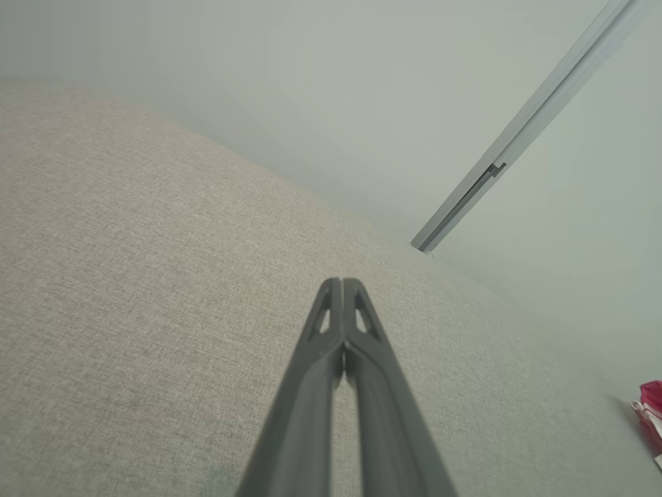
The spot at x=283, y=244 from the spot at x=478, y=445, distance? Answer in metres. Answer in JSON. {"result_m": 0.241}
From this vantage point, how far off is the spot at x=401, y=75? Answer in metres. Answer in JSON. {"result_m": 0.636}
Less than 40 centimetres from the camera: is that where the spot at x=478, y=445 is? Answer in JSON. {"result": true}
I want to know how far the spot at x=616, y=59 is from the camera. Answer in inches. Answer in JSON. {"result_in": 23.2}
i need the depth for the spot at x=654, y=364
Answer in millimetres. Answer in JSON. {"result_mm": 978}
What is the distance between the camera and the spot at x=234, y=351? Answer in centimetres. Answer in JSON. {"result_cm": 21.5}
